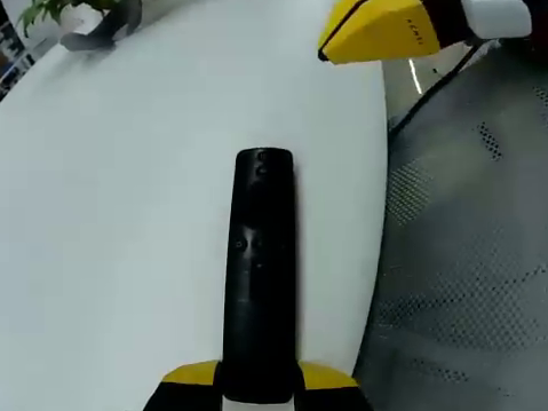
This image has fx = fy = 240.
### i need the depth for the spot at (x=151, y=170)
about 16.9 cm

### Looking at this photo, is the spot at (x=80, y=344) or the spot at (x=157, y=77) farther from where the picture was taken?
the spot at (x=157, y=77)

### I want to know how far the spot at (x=267, y=135) is from the camera.
about 18.2 cm

### Guess how far the spot at (x=367, y=66) is from the lens.
about 24.2 cm

### What distance is the spot at (x=414, y=181) from the camera at?
about 16.1 cm

### What's the camera's distance to the spot at (x=135, y=387)?
about 9.9 cm

